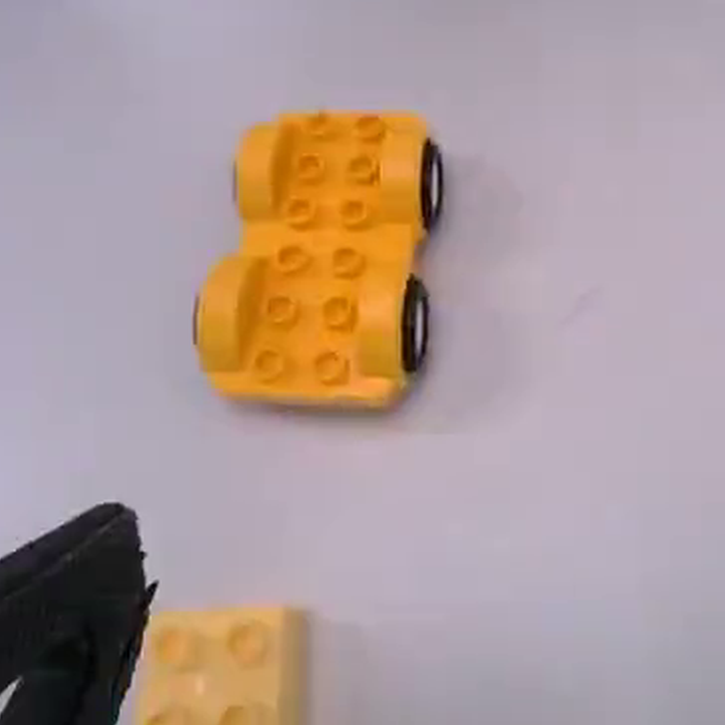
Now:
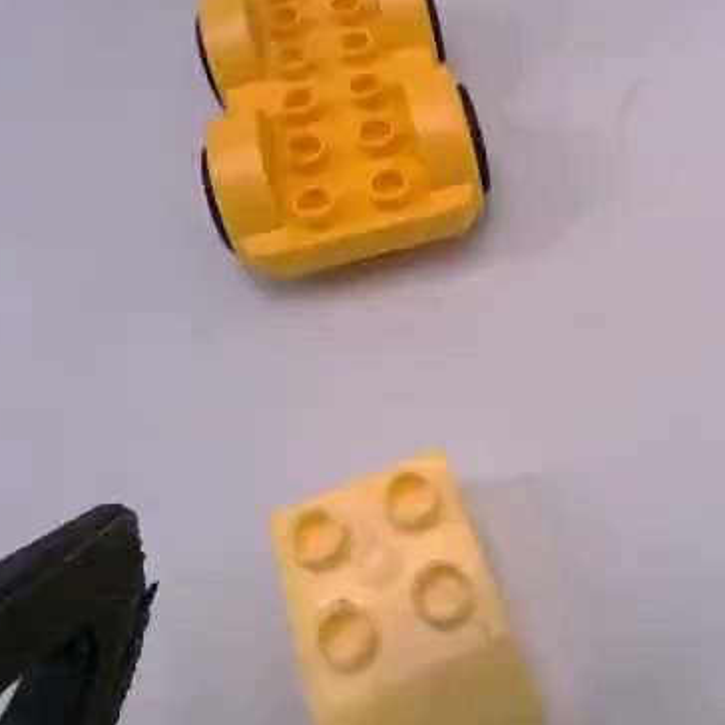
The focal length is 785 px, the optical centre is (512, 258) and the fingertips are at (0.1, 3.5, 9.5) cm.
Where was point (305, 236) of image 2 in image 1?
[258, 385]
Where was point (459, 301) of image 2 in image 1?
[371, 458]
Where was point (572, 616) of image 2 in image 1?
out of view
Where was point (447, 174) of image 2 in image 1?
[371, 366]
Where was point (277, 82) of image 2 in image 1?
[285, 228]
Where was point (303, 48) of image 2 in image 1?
[311, 203]
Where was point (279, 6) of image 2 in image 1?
[308, 152]
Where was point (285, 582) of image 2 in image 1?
[147, 673]
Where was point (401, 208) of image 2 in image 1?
[332, 386]
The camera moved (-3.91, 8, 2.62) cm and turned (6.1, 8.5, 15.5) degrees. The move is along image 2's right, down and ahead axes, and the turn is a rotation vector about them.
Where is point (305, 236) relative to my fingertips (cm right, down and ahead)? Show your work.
Same point in image 1: (258, 385)
Lens distortion: small
With the camera's turn undone = (258, 385) rotated by (-6.1, -8.5, -15.5) degrees = (174, 568)
Parallax in y = 568 - 236 = 332 px
Pixels from centre = 568 - 258 = 310 px
Depth = (focal length * move down - pixels from centre * move ahead) / parallax = (785 * 8 - 310 * 2.62) / 332 = (6280 - 812.2) / 332 = 5467.8 / 332 = 16.5 cm
Right of the camera = (x - centre x) * depth / focal length = (305 - 512) * 16.5 / 785 = -4.4 cm
Down from the camera = (y - centre y) * depth / focal length = (236 - 258) * 16.5 / 785 = -0.5 cm
Offset = (right, down, depth) - fingertips = (-4.4, -0.5, 16.5) - (0.1, 3.5, 9.5) = (-4.5, -4.0, 7.0) cm
Between the fingers? no
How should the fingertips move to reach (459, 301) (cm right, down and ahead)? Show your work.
Same point in image 1: (371, 458)
Lens distortion: small
With the camera's turn undone = (371, 458) rotated by (-6.1, -8.5, -15.5) degrees = (316, 607)
Parallax in y = 607 - 301 = 306 px
Pixels from centre = 607 - 258 = 349 px
Depth = (focal length * move down - pixels from centre * move ahead) / parallax = (785 * 8 - 349 * 2.62) / 306 = (6280 - 914.38) / 306 = 5365.62 / 306 = 17.5 cm
Right of the camera = (x - centre x) * depth / focal length = (459 - 512) * 17.5 / 785 = -1.2 cm
Down from the camera = (y - centre y) * depth / focal length = (301 - 258) * 17.5 / 785 = 1.0 cm
Offset = (right, down, depth) - fingertips = (-1.2, 1.0, 17.5) - (0.1, 3.5, 9.5) = (-1.3, -2.5, 8.0) cm
Between the fingers? no
